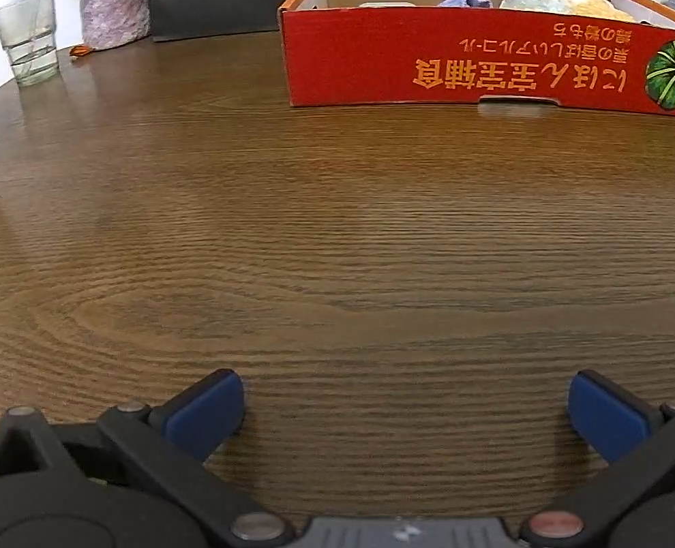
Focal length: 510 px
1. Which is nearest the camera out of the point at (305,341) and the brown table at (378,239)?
The point at (305,341)
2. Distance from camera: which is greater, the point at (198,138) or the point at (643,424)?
The point at (198,138)
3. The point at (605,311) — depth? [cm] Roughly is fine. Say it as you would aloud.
Seventeen centimetres
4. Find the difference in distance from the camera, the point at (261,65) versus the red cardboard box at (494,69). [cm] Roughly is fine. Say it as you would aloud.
Thirteen centimetres
